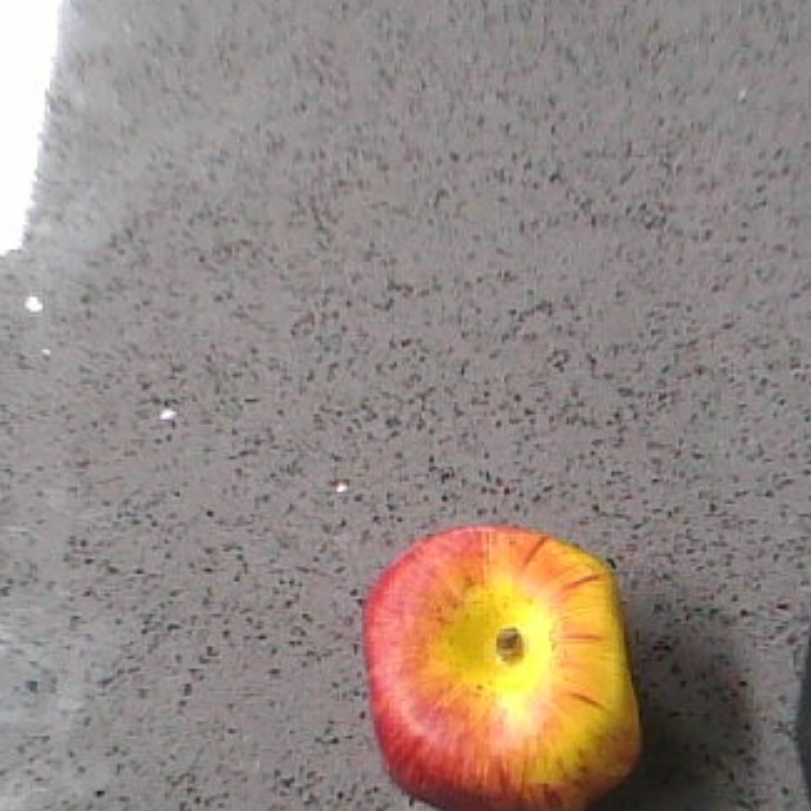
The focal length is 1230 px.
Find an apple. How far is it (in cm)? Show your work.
Location: (502, 677)
Endpoints: (369, 698), (628, 661)
Size in pixels = sqrt((628 - 369)**2 + (698 - 661)**2) = 262 px
Real size ~ 6.0 cm
Distance = focal length * real size / size in pixels = 1230 * 6.0 / 262 = 28.2 cm
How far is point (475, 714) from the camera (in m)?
0.28
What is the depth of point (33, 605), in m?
0.37
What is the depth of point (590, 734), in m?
0.28
